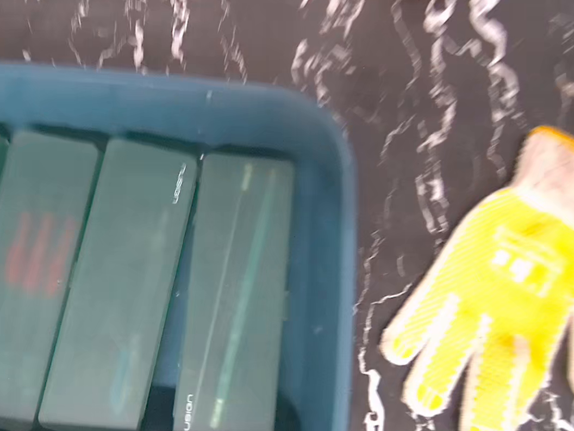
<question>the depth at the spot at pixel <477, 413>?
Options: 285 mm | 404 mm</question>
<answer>285 mm</answer>
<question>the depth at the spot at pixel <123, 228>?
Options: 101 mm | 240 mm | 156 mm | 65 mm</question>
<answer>240 mm</answer>
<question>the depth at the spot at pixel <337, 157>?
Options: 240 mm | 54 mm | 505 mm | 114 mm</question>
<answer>240 mm</answer>
